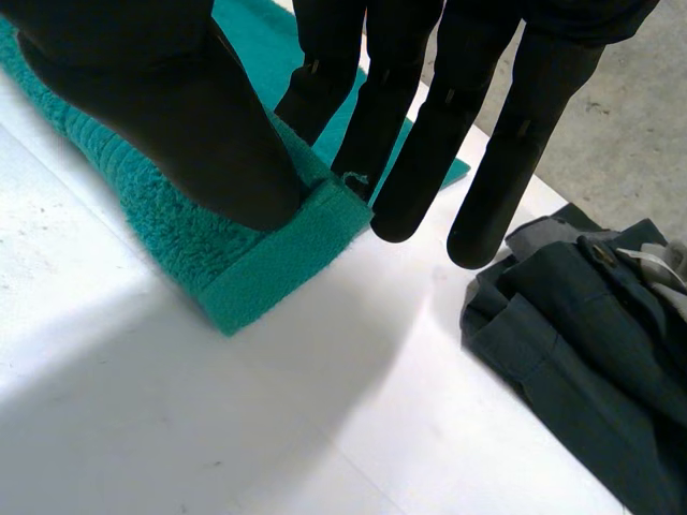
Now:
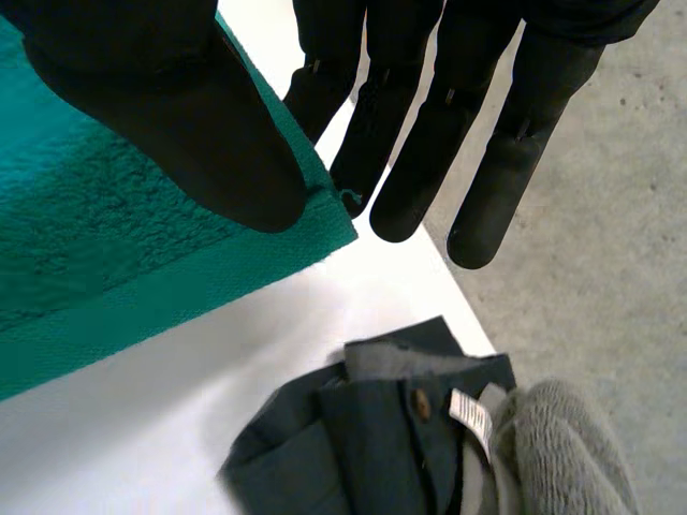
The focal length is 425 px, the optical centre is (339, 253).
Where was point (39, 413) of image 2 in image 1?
[334, 310]
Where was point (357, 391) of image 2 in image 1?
[545, 253]
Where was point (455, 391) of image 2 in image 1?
[620, 249]
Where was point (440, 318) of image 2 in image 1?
[571, 204]
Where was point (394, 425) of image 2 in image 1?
[589, 274]
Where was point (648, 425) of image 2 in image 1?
out of view
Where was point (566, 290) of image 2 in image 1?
[675, 157]
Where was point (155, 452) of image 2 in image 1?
[414, 332]
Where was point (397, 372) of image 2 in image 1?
[568, 239]
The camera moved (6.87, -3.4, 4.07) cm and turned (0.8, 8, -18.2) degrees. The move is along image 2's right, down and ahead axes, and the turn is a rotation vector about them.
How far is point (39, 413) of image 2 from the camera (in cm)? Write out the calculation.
Same point in image 1: (334, 310)
Lens distortion: small
Corrected for the turn = (334, 310) rotated by (-0.8, -8, 18.2) degrees = (256, 303)
Shift in x = 256 - 39 = 217 px
Pixels from centre = 256 - 339 = -83 px
Depth = (focal length × move right - pixels from centre × move ahead) / shift = (425 × 6.87 - (-83) × 4.07) / 217 = (2919.75 - (-337.81)) / 217 = 3257.56 / 217 = 15.0 cm
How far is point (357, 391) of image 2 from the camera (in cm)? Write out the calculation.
Same point in image 1: (545, 253)
Lens distortion: small
Corrected for the turn = (545, 253) rotated by (-0.8, -8, 18.2) degrees = (467, 311)
Shift in x = 467 - 357 = 110 px
Pixels from centre = 467 - 339 = 128 px
Depth = (focal length × move right - pixels from centre × move ahead) / shift = (425 × 6.87 - 128 × 4.07) / 110 = (2919.75 - 520.96) / 110 = 2398.79 / 110 = 21.8 cm
